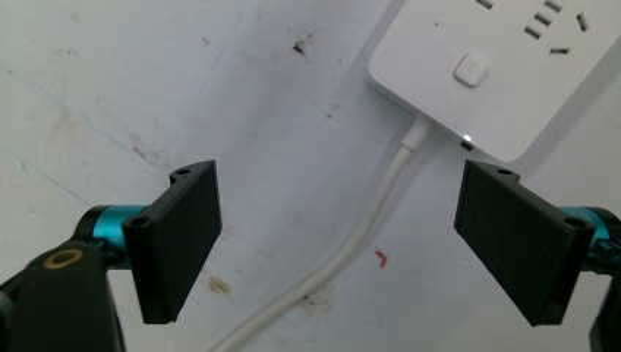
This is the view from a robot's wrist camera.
**Question:** distance camera point (10, 103)
A: 58mm
B: 114mm
C: 222mm
D: 30mm
**Answer:** C

**Question:** Point (50, 247) is how far from the camera?
A: 162mm
B: 238mm
**Answer:** B

**Question:** Which has the lower depth value, point (104, 166) or point (510, 59)?
A: point (104, 166)
B: point (510, 59)
**Answer:** B

**Question:** What is the distance between the camera and point (375, 320)?
A: 101mm
B: 844mm
C: 205mm
D: 416mm
**Answer:** C

**Question:** Tell me the distance between the camera and point (30, 68).
A: 105mm
B: 215mm
**Answer:** B

